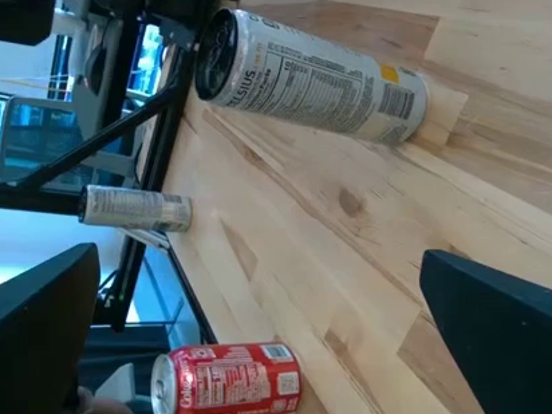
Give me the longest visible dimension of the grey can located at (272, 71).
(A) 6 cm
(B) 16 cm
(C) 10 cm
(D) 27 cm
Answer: B
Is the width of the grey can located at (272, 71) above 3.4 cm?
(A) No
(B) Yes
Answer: B
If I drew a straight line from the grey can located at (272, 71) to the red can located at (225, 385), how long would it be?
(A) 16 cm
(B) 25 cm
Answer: B
